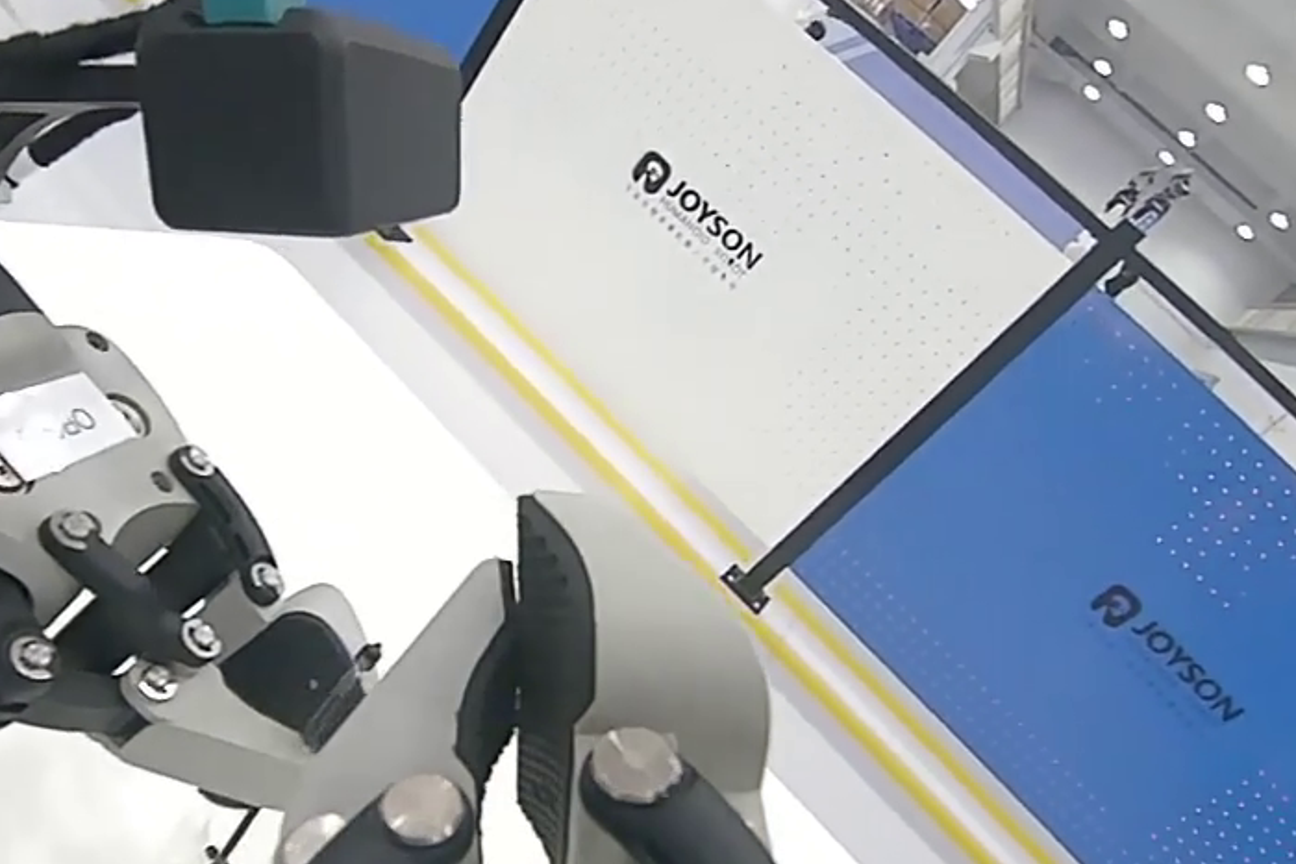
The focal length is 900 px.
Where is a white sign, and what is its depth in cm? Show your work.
Location: (747, 254)
Opposite edges: (503, 41), (916, 407)
Apparent size = √((916 − 503)² + (407 − 41)²) = 552 px
Actual size ≈ 121.6 cm
Distance from the camera = focal length × actual size / apparent size = 900 × 121.6 / 552 = 198.3 cm
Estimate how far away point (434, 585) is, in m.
0.538
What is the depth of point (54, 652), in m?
0.167
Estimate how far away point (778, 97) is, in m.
1.806
